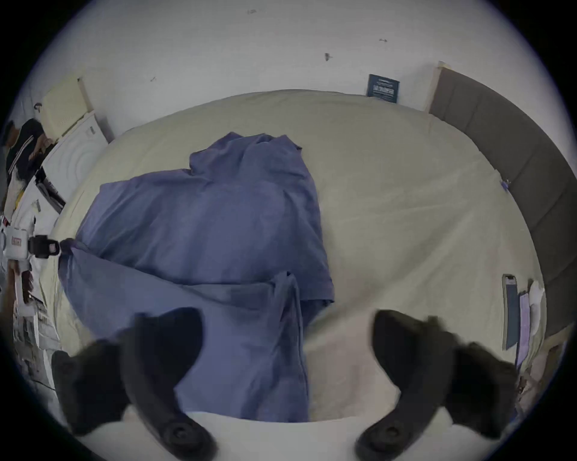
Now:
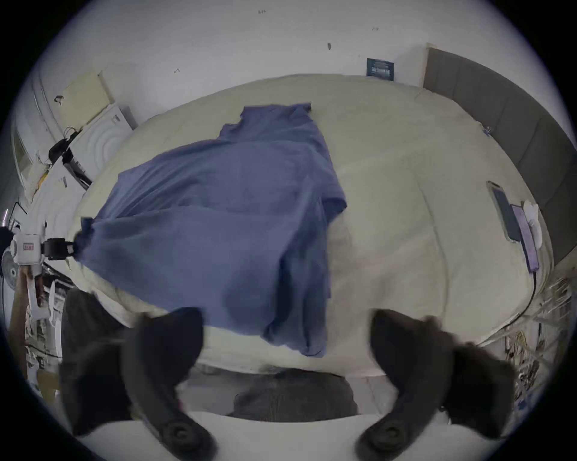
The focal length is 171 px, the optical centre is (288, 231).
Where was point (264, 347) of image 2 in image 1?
out of view
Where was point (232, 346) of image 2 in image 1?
out of view
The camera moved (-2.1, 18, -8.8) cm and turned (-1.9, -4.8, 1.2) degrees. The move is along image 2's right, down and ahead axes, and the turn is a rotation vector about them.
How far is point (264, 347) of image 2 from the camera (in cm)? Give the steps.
Same point in image 1: out of view, so can't triangulate
Estimated depth ≈ 13.9 cm
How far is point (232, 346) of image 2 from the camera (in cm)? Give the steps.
Same point in image 1: out of view, so can't triangulate
Estimated depth ≈ 14.2 cm
